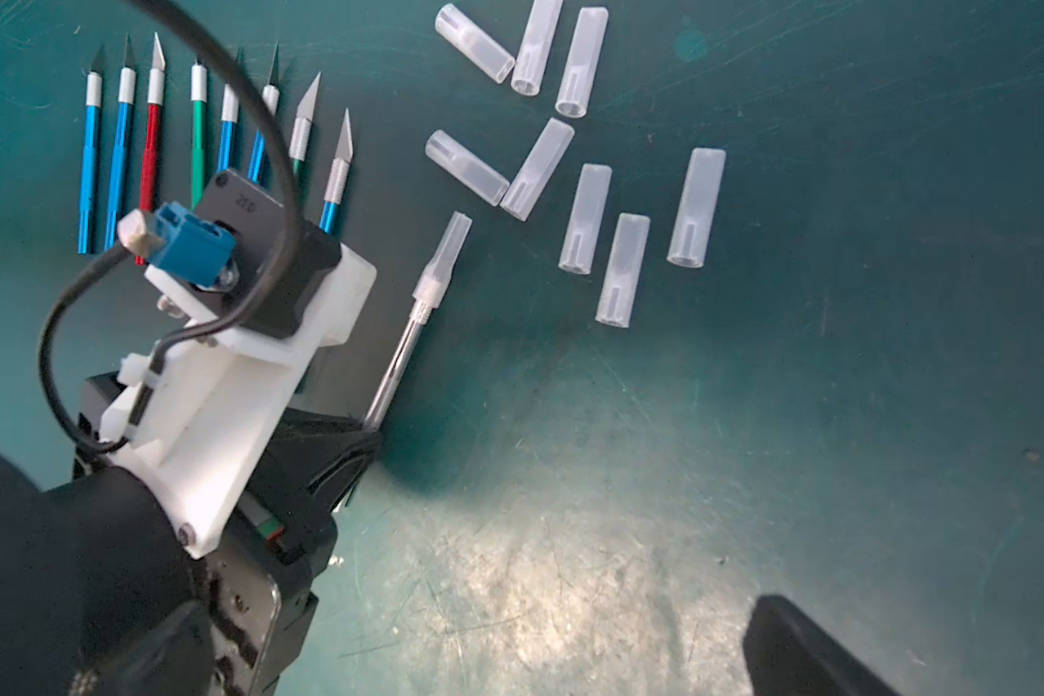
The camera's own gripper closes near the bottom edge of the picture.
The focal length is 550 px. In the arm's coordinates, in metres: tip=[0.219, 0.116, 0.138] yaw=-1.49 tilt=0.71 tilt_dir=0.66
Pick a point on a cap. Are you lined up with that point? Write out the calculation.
Cap: at (443, 249)
Where the gripper would land, going straight down: (615, 509)
Offset right in the picture ~ -0.072 m
Offset up in the picture ~ 0.101 m
Picture right, in the arm's axes = (cos(yaw), sin(yaw)) = (cos(-1.49), sin(-1.49)) = (0.081, -0.997)
Picture up, in the arm's axes = (-sin(yaw), cos(yaw)) = (0.997, 0.081)
Move = offset right * picture right + offset up * picture up = -0.072 * (0.081, -0.997) + 0.101 * (0.997, 0.081) = (0.095, 0.080) m
Goal = tip + move = (0.219, 0.116) + (0.095, 0.080) = (0.314, 0.196) m
Length of the move = sqrt(0.095**2 + 0.080**2) = 0.124 m
Lined up (within 0.02 m)? 0.124 >= 0.02, so no
